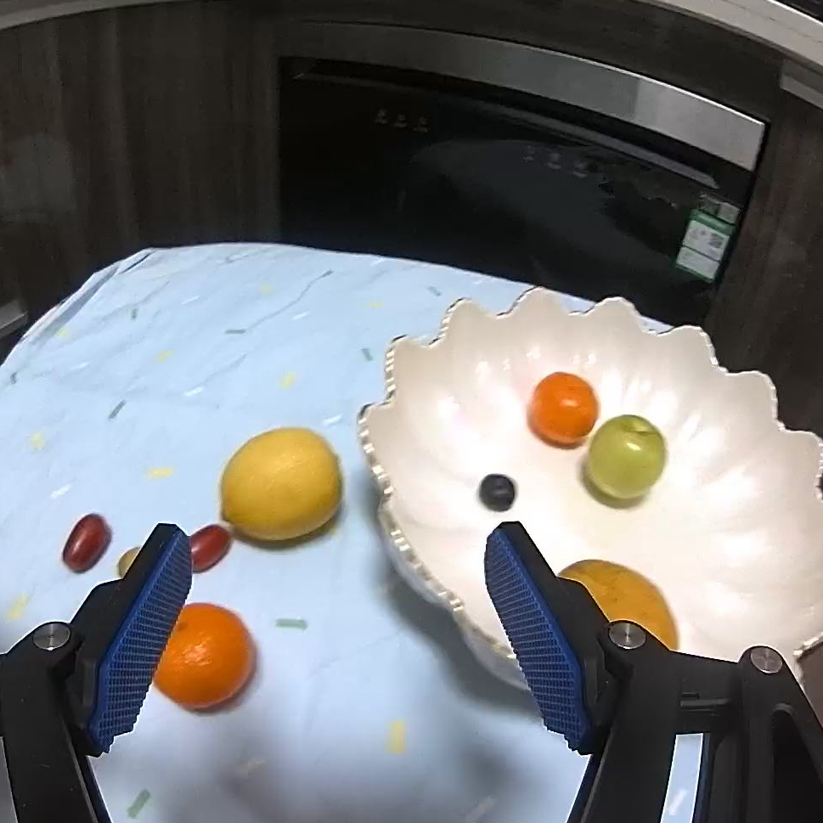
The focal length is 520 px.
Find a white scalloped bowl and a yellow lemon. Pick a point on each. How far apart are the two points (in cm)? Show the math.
White scalloped bowl: at (737, 536), depth ~ 23.6 cm
Yellow lemon: at (284, 482), depth ~ 23.6 cm
Offset across the image ~ 26.7 cm
Depth offset = 23.6 - 23.6 = 0.0 cm
Straight-line distance = sqrt(offset across the image**2 + depth offset**2) = sqrt(26.7**2 + 0.0**2) = 26.7 cm
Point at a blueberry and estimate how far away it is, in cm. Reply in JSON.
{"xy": [497, 490], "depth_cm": 26.7}
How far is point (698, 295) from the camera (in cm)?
43.3
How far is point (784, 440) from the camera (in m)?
0.238
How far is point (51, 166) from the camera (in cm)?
47.9
